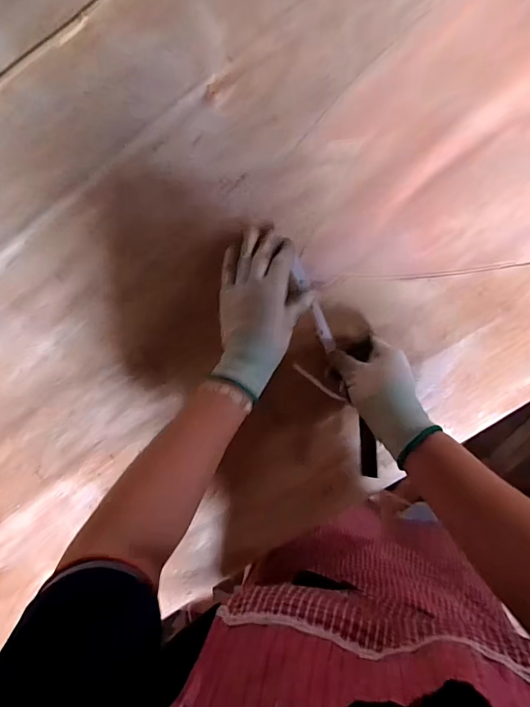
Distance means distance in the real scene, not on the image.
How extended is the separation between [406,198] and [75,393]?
0.471 m

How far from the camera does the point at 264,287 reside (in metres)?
0.434

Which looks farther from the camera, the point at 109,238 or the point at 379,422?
the point at 109,238

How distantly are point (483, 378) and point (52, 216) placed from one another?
1.835 ft

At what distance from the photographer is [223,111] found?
482 mm

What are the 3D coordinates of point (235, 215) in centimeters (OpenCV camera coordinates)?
(-3.7, -16.8, 48.6)

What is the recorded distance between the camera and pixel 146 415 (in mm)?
490

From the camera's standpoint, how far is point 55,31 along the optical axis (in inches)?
19.24

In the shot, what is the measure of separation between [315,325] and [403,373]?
11.6cm

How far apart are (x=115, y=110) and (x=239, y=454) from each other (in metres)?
0.446

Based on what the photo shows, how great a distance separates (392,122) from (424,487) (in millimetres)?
405

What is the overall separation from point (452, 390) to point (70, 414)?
47.2cm

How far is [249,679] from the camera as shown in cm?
21.8

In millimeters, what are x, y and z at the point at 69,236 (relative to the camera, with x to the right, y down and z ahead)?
(-244, -146, 486)

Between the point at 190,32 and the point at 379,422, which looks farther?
the point at 190,32

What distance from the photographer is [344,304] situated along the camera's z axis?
18.93 inches

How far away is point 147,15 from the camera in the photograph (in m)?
0.481

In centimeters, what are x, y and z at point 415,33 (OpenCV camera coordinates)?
(17.3, -37.0, 47.7)

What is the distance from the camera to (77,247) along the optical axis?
19.10 inches

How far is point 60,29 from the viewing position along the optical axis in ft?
1.590

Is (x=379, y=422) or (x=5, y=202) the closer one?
(x=379, y=422)
